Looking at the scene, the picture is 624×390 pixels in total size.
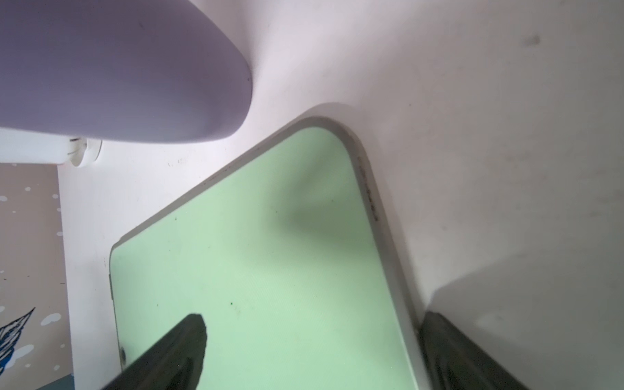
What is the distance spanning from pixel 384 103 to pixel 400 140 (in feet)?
0.06

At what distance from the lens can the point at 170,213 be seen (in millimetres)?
190

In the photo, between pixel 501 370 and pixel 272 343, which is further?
pixel 272 343

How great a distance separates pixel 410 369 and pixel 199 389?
0.16 m

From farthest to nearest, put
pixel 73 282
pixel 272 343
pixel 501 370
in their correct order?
pixel 73 282
pixel 272 343
pixel 501 370

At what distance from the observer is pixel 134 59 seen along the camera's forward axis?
87 millimetres

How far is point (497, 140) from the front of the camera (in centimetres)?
8.3

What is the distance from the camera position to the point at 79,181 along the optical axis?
0.33 meters

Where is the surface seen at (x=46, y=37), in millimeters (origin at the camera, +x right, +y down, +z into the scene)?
(-78, -43, 67)

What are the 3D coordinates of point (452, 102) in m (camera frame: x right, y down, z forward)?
(0.055, -0.034, 0.090)

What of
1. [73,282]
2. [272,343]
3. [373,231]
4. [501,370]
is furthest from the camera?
[73,282]

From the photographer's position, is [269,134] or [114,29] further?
[269,134]

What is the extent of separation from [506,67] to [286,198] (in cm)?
10.4

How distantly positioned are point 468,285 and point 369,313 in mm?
41

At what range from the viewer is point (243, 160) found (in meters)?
0.14

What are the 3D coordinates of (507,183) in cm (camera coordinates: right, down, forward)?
(6.9, -0.4, 8.2)

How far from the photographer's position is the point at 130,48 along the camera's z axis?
0.277ft

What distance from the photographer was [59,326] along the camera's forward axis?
462 millimetres

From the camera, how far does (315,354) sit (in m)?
0.12

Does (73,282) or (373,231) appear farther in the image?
(73,282)

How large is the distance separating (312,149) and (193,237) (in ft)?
0.39

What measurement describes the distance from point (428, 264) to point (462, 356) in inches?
1.24

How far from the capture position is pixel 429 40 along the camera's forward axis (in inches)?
3.69
